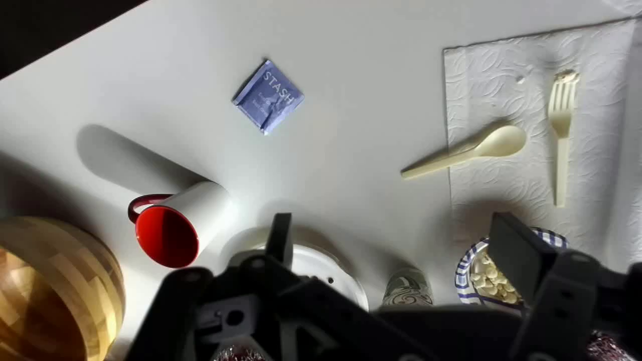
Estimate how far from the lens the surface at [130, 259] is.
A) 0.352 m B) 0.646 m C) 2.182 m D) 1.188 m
B) 0.646 m
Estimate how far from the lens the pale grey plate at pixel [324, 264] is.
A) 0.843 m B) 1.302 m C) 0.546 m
C) 0.546 m
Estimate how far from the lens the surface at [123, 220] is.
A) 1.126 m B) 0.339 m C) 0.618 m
C) 0.618 m
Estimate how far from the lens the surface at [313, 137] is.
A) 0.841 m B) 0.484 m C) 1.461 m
B) 0.484 m
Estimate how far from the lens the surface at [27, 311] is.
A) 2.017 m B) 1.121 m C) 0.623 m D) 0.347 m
C) 0.623 m
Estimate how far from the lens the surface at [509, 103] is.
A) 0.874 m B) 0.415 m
B) 0.415 m
